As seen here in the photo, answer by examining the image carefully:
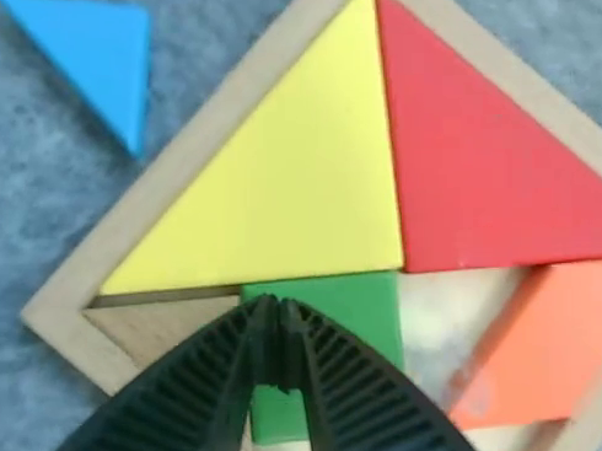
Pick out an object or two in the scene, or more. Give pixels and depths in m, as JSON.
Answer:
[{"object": "red triangle", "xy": [480, 159], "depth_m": 0.129}, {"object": "green square", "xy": [361, 305], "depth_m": 0.126}, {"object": "wooden tray", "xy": [60, 311], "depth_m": 0.122}, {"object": "yellow triangle", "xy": [285, 184], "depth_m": 0.125}]

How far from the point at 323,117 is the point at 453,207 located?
1.44 inches

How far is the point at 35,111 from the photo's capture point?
0.130 m

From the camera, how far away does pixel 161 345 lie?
12.3 centimetres

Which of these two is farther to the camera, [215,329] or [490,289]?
[490,289]

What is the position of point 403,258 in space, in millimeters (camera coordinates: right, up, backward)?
(24, -8, -128)

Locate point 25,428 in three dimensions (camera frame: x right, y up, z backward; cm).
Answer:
(-6.2, -4.5, -12.7)

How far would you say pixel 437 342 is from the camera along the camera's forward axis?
13.3cm

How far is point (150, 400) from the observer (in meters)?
0.092

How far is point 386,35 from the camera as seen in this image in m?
0.129

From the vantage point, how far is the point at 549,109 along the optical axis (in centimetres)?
13.1

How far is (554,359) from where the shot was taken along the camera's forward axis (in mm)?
129

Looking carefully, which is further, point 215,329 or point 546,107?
point 546,107

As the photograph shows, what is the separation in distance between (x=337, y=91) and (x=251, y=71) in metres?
0.020

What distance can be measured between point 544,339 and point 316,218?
6.0cm

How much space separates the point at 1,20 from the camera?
0.130m

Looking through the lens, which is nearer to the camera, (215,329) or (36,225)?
(215,329)

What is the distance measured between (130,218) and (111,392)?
3.8 cm
